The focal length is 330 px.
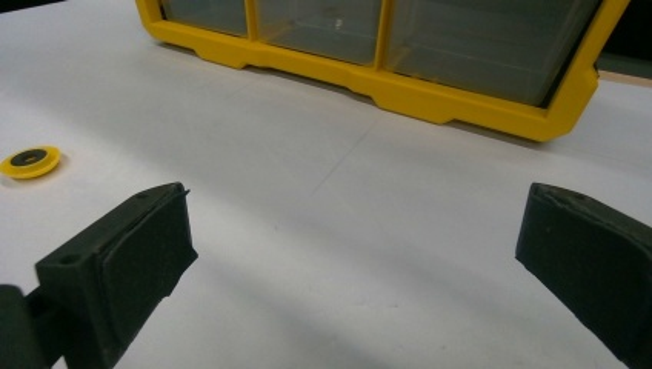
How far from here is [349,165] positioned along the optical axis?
21.2 cm

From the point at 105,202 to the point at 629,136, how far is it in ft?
1.155

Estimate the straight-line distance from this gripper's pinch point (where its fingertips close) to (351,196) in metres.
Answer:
0.079

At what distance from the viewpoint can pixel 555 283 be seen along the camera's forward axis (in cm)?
8.0

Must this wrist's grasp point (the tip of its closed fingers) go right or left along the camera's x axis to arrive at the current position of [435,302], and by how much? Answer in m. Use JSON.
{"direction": "right", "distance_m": 0.039}

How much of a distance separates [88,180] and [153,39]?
0.797 ft

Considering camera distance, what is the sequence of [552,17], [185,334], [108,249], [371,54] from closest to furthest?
[108,249]
[185,334]
[552,17]
[371,54]

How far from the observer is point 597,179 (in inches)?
8.07

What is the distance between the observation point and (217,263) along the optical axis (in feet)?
0.507

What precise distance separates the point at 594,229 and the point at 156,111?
0.884 ft

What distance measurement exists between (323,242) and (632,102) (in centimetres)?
30.5

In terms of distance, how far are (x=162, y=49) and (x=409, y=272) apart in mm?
337

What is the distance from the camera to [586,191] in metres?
0.196

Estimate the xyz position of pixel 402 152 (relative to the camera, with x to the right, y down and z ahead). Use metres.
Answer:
(0.052, -0.022, 0.222)

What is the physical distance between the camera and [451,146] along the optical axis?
0.751ft

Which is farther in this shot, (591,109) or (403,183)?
(591,109)

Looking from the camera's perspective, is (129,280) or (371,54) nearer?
(129,280)

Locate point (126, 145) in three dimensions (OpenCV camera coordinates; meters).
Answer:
(-0.131, -0.027, 0.220)

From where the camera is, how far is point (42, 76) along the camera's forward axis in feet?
0.959

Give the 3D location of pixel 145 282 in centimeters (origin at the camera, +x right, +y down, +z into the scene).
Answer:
(-3.9, 2.1, 7.1)

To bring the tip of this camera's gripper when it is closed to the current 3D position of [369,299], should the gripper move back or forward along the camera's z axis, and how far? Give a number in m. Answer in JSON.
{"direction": "forward", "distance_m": 0.032}

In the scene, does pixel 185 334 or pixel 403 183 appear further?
pixel 403 183

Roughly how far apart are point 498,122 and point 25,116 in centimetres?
33.7

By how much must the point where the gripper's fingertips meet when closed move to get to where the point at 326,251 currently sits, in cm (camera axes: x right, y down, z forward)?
(-0.8, 2.4, 4.9)

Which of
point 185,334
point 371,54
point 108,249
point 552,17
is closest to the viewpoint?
point 108,249

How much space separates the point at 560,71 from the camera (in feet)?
0.672

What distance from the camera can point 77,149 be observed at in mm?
214
